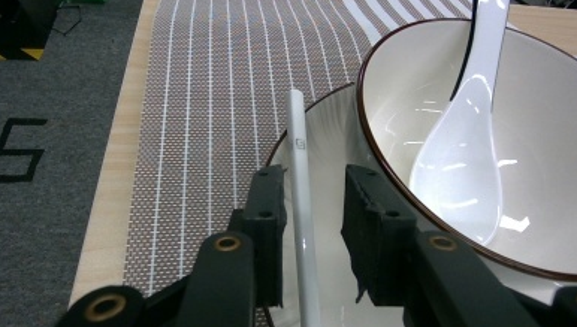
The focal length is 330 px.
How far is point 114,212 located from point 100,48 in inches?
43.66

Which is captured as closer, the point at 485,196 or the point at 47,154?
the point at 485,196

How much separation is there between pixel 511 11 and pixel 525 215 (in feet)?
0.91

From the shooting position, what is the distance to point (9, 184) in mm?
797

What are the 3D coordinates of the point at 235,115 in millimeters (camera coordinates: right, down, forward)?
(-32, -29, 196)

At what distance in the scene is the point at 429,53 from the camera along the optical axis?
0.14 metres

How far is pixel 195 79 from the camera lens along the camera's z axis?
20.6cm

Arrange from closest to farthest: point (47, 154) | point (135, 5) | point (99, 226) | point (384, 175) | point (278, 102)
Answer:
point (384, 175), point (99, 226), point (278, 102), point (47, 154), point (135, 5)

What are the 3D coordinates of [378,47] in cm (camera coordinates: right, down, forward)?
(3.6, -4.6, 12.9)

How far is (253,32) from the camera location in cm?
24.2

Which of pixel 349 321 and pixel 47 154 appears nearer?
pixel 349 321

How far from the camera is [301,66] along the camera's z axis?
0.23 meters

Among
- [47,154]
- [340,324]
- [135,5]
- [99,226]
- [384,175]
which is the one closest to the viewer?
[384,175]

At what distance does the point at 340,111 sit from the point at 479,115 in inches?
2.47

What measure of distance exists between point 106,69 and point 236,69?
99.6cm

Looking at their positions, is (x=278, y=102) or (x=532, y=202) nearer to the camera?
(x=532, y=202)

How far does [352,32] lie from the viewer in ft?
0.82

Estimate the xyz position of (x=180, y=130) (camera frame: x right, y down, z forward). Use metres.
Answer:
(-0.062, -0.019, 0.186)

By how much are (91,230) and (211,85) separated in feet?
0.35

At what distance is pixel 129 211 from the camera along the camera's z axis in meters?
0.17

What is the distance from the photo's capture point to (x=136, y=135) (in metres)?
0.20

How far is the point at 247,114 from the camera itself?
0.20 metres

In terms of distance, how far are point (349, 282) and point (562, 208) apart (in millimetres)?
97
